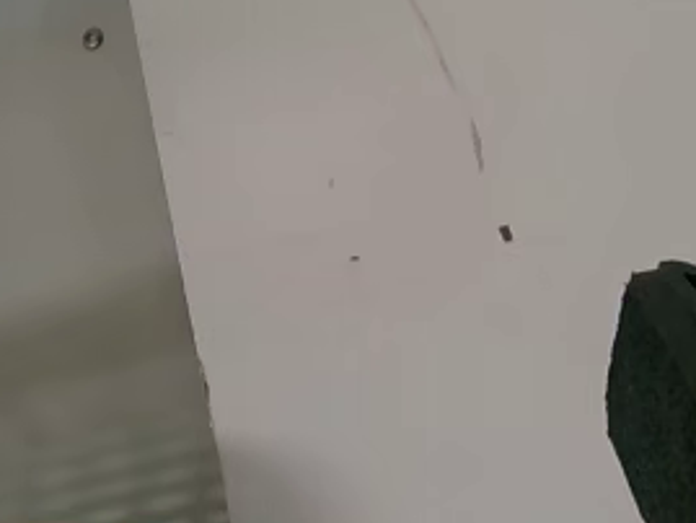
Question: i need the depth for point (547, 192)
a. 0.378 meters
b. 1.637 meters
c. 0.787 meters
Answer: a. 0.378 meters

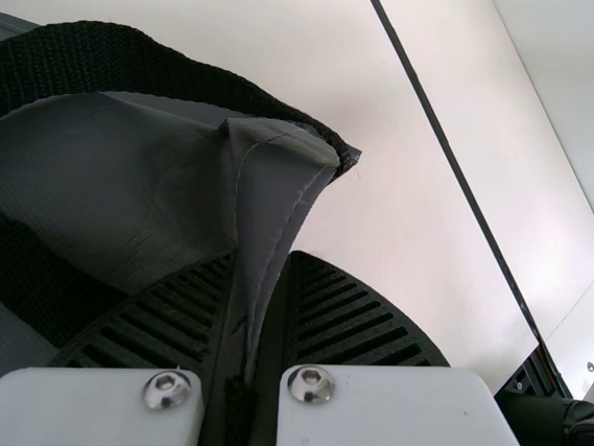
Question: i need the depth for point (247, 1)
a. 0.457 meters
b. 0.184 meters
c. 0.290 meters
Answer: a. 0.457 meters

